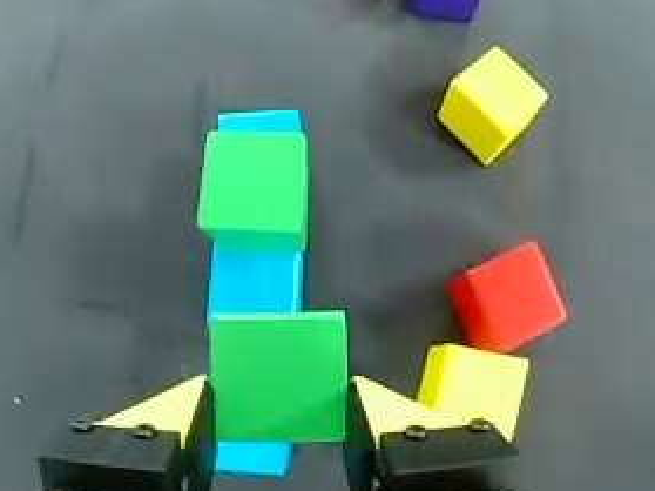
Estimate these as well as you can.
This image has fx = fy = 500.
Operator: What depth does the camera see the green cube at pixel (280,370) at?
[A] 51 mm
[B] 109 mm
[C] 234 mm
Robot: B
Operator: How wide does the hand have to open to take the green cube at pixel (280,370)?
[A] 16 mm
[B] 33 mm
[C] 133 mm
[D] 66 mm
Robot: B
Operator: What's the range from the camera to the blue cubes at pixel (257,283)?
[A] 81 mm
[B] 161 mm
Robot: B
